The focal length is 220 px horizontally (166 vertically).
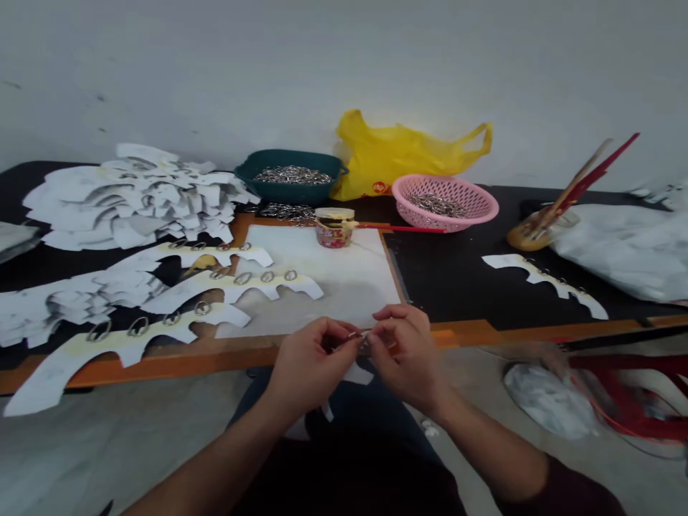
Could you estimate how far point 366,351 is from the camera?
24.1 centimetres

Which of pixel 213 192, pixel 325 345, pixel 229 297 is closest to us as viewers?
pixel 325 345

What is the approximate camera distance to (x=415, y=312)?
25.1 centimetres

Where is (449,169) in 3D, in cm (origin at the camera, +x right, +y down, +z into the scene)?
(24.3, -26.8, 49.4)

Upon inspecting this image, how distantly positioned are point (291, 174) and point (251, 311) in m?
0.39

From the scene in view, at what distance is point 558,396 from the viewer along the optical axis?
2.794ft

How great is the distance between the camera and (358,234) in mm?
466

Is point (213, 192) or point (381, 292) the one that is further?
point (213, 192)

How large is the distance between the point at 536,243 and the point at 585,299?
165 millimetres

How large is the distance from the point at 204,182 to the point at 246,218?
0.11m

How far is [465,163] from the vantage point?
48.4 cm

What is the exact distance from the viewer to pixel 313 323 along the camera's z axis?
0.741 feet

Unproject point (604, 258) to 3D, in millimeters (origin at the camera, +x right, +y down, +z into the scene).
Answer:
(503, 1, 396)

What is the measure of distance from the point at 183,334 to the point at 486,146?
684 mm

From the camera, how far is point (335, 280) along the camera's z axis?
377mm

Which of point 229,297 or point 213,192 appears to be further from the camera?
point 213,192

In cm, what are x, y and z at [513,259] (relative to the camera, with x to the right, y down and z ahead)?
(36.0, 0.5, 44.9)

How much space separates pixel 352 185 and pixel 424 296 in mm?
362

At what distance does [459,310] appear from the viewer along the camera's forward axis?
0.41 metres

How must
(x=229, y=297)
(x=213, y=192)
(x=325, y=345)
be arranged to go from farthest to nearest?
(x=213, y=192) > (x=229, y=297) > (x=325, y=345)

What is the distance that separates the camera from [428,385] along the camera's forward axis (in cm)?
19.7

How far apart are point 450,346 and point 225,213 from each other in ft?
1.60
